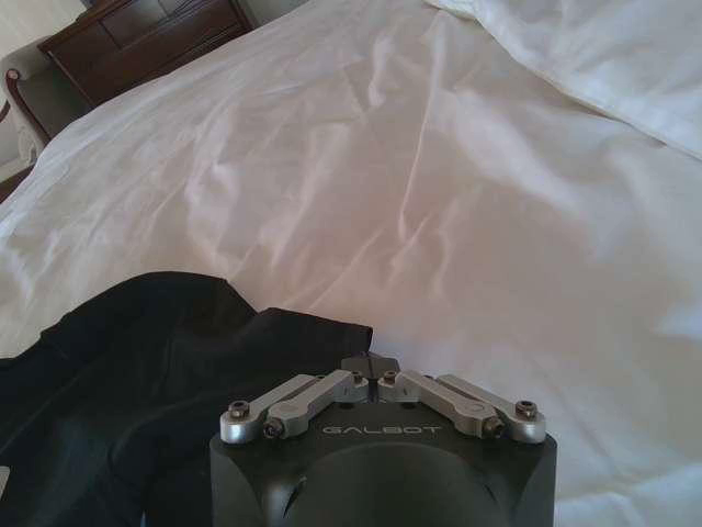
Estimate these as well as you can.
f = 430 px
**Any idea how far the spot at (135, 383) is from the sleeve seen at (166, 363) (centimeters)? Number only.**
2.6

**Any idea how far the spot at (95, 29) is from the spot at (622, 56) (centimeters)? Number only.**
296.2

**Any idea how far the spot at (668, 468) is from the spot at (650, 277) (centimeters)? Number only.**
9.0

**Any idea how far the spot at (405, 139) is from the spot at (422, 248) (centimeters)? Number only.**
16.4

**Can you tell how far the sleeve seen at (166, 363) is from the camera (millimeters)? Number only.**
298

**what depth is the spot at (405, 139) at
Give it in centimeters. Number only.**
41.8

